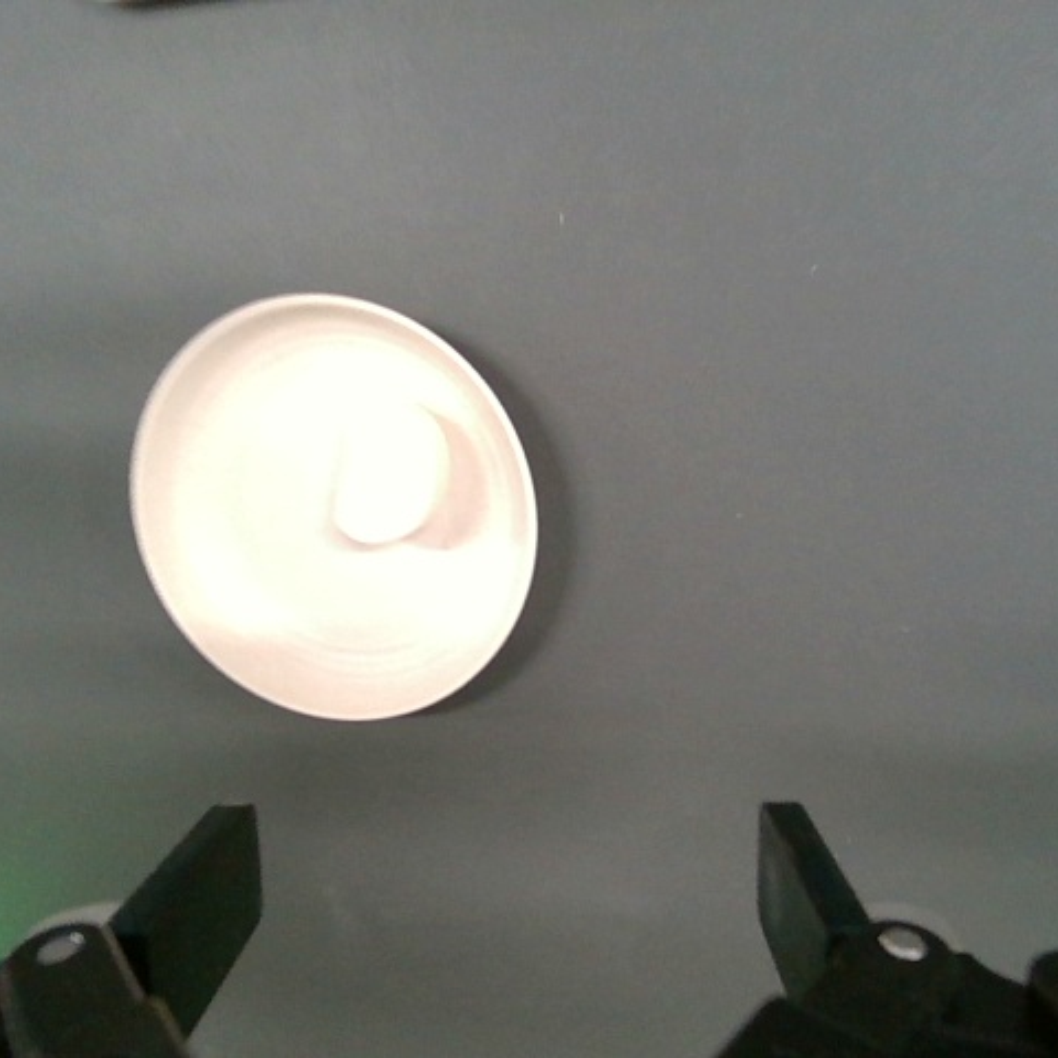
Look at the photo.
- depth to the round cream plate: 37.0 centimeters
- the round cream plate est. width: 19.8 centimeters
